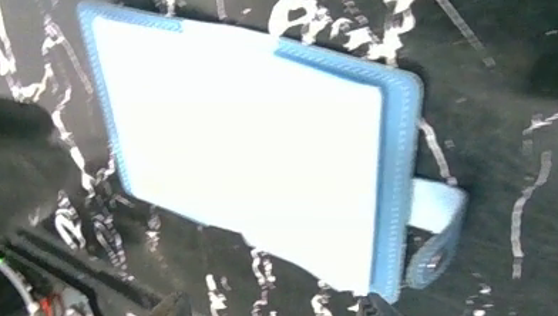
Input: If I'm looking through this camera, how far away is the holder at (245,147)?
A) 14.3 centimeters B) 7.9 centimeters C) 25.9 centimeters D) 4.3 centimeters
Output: C
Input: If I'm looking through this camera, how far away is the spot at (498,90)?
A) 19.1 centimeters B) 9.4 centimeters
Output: A
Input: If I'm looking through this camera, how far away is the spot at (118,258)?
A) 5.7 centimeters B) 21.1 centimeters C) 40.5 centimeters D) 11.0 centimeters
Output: C
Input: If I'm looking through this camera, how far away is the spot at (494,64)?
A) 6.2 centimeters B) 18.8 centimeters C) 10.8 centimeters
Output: B
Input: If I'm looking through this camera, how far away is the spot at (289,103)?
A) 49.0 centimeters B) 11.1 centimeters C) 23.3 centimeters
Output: C
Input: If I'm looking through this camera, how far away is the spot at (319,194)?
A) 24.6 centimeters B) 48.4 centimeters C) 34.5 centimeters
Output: A
